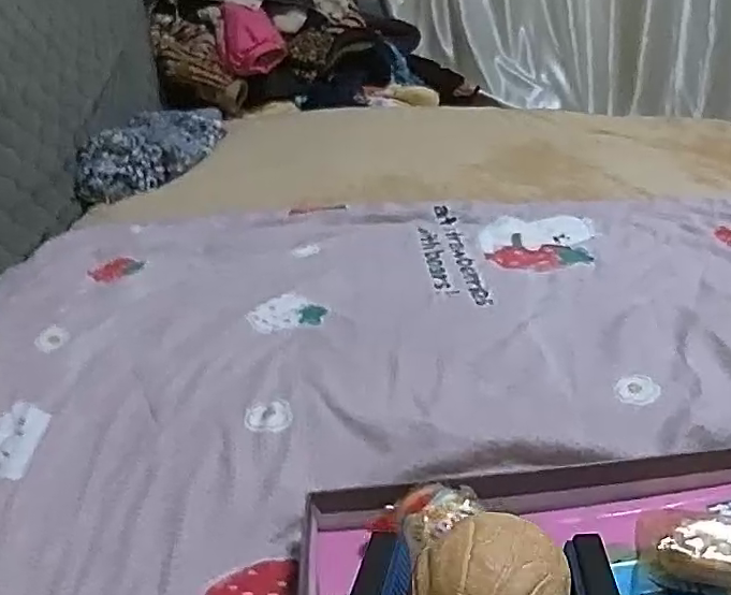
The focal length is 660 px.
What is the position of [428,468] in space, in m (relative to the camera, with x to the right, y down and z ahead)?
(0.038, 0.106, 0.403)

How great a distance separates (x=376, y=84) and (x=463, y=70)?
59.7cm

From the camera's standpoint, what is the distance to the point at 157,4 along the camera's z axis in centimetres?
161.1

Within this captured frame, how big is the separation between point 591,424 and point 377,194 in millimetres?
578

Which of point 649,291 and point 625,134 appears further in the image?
point 625,134

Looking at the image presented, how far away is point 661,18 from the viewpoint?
230.2 centimetres

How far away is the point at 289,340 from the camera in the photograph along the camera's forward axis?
55.3cm

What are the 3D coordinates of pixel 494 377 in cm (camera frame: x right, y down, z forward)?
(9.6, 6.0, 48.9)

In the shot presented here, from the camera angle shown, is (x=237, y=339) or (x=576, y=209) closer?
(x=237, y=339)

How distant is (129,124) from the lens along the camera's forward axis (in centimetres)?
131.1

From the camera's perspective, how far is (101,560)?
354mm

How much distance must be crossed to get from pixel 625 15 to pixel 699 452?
2416mm

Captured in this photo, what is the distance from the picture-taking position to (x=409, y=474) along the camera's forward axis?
40.1 cm

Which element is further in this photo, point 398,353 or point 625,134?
point 625,134

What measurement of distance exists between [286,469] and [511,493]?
0.477 ft

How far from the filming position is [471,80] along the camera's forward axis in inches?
89.34

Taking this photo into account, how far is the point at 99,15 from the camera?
1.22 m

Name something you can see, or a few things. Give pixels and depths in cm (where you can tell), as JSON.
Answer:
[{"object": "strawberry-print blanket", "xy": [289, 397], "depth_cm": 48.1}, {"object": "gold-wrapped snack", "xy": [729, 548], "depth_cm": 29.6}, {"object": "wrapped sweet", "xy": [439, 505]}]
